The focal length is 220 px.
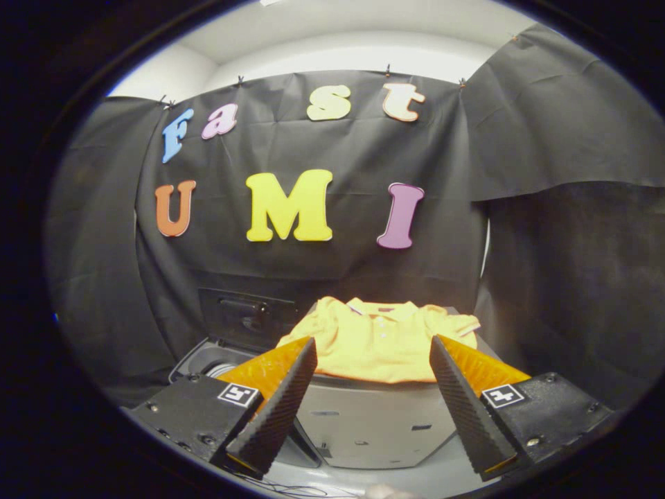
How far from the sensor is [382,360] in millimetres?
284

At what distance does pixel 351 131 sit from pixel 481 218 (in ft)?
2.114

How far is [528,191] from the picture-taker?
14.96 inches

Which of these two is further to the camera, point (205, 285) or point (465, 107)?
point (205, 285)

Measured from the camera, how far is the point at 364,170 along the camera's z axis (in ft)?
2.621

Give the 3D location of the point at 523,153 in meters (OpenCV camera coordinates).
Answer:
(0.479, -0.303, 0.367)

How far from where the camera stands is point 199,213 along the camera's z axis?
92.5 cm

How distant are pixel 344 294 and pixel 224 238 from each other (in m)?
0.611

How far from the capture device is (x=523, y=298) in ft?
1.558

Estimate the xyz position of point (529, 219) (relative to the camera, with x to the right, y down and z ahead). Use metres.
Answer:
(0.558, -0.106, 0.451)

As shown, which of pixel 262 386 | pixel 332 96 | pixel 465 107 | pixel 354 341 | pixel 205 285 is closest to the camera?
pixel 262 386

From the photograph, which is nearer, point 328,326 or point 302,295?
point 328,326

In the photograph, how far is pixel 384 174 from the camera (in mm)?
794

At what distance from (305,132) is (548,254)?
3.249 feet

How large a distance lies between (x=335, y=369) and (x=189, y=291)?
109.8 centimetres

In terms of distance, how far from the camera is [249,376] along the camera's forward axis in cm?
9.0

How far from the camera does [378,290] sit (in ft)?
2.968

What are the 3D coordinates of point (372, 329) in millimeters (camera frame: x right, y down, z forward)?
(66, 165, 372)

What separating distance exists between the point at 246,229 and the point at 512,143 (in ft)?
3.367

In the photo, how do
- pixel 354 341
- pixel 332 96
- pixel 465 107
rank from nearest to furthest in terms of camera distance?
pixel 354 341 → pixel 465 107 → pixel 332 96

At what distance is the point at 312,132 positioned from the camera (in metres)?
0.796

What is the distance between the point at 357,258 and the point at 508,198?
624mm

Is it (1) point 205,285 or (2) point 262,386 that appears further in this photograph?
(1) point 205,285
